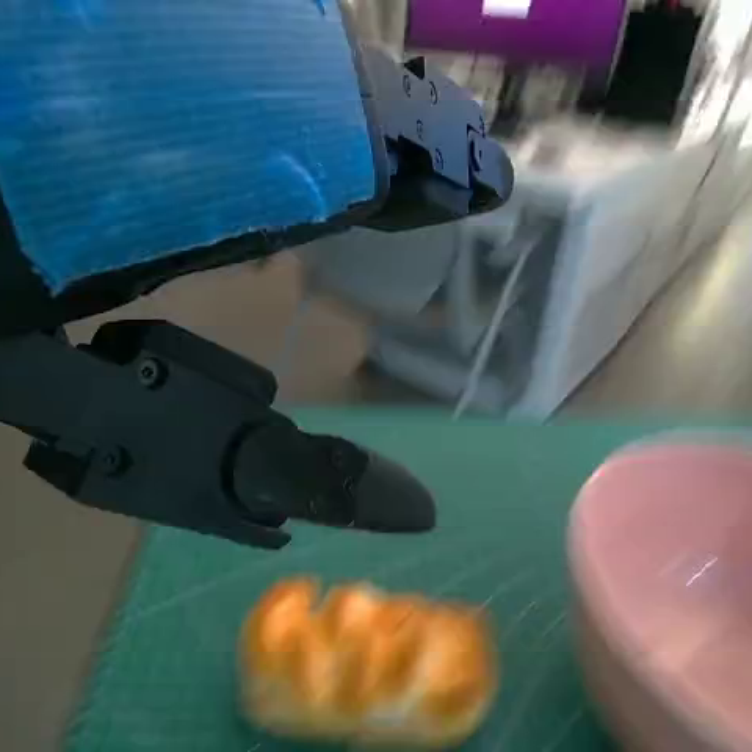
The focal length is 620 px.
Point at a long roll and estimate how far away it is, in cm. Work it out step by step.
Location: (364, 663)
Edge pixels: (241, 651), (496, 677)
Size in pixels = sqrt((496 - 241)**2 + (677 - 651)**2) = 256 px
Real size ~ 11.0 cm
Depth = focal length * real size / size in pixels = 620 * 11.0 / 256 = 26.6 cm
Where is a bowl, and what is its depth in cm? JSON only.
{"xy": [744, 582], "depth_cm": 31.9}
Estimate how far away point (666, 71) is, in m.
1.499
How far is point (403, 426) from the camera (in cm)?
47.4
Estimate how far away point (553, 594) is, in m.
0.347
